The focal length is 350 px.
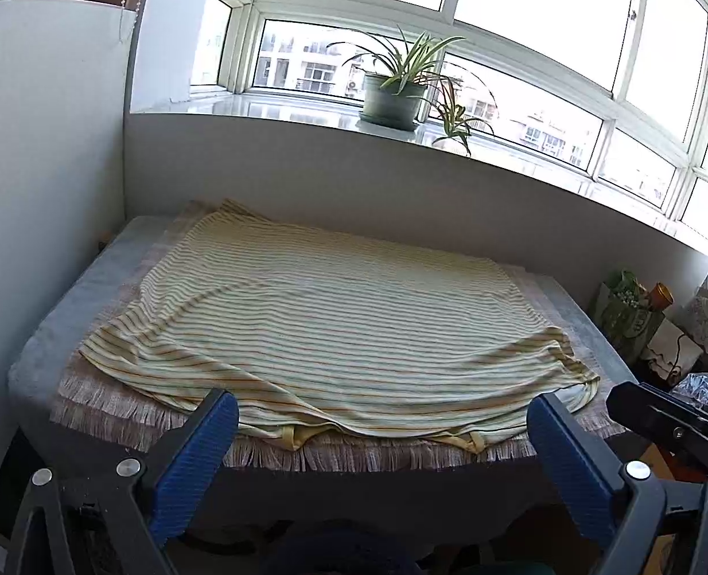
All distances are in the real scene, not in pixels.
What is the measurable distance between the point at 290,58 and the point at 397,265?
3.426ft

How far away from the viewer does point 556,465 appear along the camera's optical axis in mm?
82

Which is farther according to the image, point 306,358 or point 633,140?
point 633,140

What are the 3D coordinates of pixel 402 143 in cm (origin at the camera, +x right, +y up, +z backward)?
(7.9, 24.4, -56.2)

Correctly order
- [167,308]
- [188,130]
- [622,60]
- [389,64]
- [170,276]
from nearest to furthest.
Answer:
[167,308]
[170,276]
[188,130]
[389,64]
[622,60]

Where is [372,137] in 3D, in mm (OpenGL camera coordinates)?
(28, 250, -555)

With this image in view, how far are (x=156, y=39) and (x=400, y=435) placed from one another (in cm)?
76.0

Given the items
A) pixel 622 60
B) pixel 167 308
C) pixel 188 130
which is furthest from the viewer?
pixel 622 60

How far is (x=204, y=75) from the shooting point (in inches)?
37.32

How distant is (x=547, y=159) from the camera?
132.4 cm

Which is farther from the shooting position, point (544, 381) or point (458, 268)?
point (458, 268)

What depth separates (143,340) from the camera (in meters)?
0.308

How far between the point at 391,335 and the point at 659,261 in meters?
0.881

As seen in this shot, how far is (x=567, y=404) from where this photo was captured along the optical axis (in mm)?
335

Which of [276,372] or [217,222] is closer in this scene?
[276,372]

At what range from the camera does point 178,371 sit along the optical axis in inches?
11.33

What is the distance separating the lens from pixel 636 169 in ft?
4.391

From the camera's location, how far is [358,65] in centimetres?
112.6

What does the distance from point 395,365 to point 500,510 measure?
0.786ft

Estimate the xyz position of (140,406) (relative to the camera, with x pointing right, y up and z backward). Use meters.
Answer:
(-0.191, -0.103, -0.260)

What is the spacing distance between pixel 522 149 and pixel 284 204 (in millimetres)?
1173

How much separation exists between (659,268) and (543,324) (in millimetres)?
650

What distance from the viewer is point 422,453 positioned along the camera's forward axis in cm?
27.7
